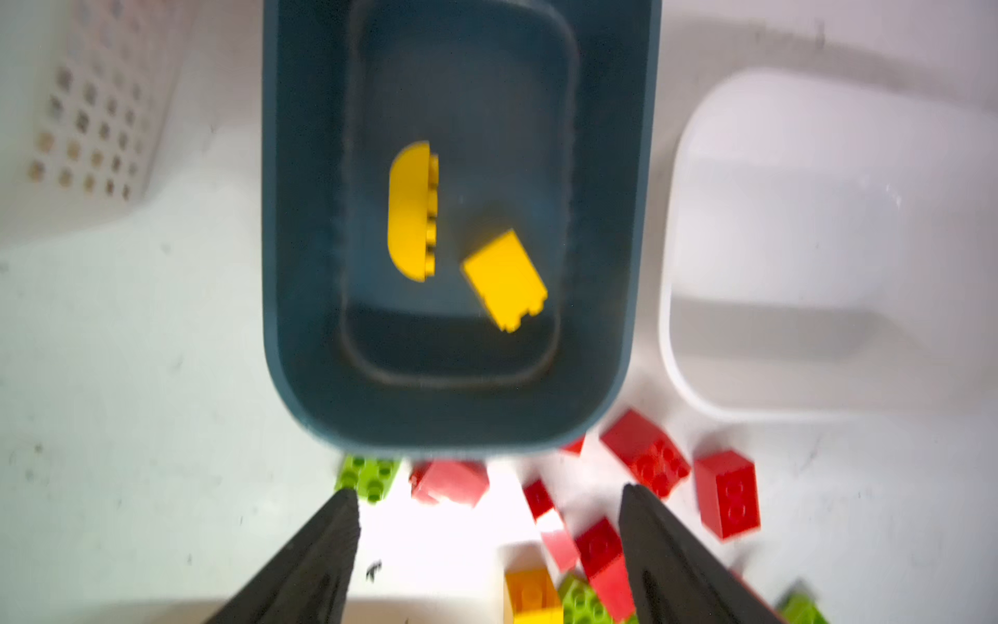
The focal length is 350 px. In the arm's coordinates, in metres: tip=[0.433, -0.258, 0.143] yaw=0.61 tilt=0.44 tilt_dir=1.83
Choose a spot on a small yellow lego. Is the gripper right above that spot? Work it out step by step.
Small yellow lego: pixel (500, 271)
Spot straight below the gripper: (462, 382)
Error right in the image ≈ 0.019 m
Error up in the image ≈ 0.062 m
Image right, in the arm's axes = (cos(yaw), sin(yaw)) = (cos(0.61), sin(0.61)) = (0.820, 0.573)
Image up, in the arm's axes = (-sin(yaw), cos(yaw)) = (-0.573, 0.820)
Move = error right × image right + error up × image up = 0.019 × (0.820, 0.573) + 0.062 × (-0.573, 0.820) = (-0.020, 0.062) m
New position = tip + move = (0.433, -0.258) + (-0.020, 0.062) = (0.413, -0.196) m
Distance to move = √((-0.020)² + 0.062²) = 0.065 m
Lined up (within 0.02 m)? 0.065 ≥ 0.02, so no
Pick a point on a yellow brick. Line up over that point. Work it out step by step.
Yellow brick: pixel (532, 599)
Spot straight below the gripper: (462, 382)
Error right in the image ≈ 0.043 m
Error up in the image ≈ -0.132 m
Image right, in the arm's axes = (cos(yaw), sin(yaw)) = (cos(0.61), sin(0.61)) = (0.820, 0.573)
Image up, in the arm's axes = (-sin(yaw), cos(yaw)) = (-0.573, 0.820)
Move = error right × image right + error up × image up = 0.043 × (0.820, 0.573) + (-0.132) × (-0.573, 0.820) = (0.111, -0.084) m
New position = tip + move = (0.433, -0.258) + (0.111, -0.084) = (0.544, -0.342) m
Distance to move = √(0.111² + (-0.084)²) = 0.139 m
Lined up already (within 0.02 m)? 0.139 ≥ 0.02, so no
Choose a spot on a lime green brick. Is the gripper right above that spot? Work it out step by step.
Lime green brick: pixel (365, 475)
Spot straight below the gripper: (462, 382)
Error right in the image ≈ -0.059 m
Error up in the image ≈ -0.051 m
Image right, in the arm's axes = (cos(yaw), sin(yaw)) = (cos(0.61), sin(0.61)) = (0.820, 0.573)
Image up, in the arm's axes = (-sin(yaw), cos(yaw)) = (-0.573, 0.820)
Move = error right × image right + error up × image up = -0.059 × (0.820, 0.573) + (-0.051) × (-0.573, 0.820) = (-0.019, -0.076) m
New position = tip + move = (0.433, -0.258) + (-0.019, -0.076) = (0.414, -0.334) m
Distance to move = √((-0.019)² + (-0.076)²) = 0.078 m
Lined up (within 0.02 m)? 0.078 ≥ 0.02, so no
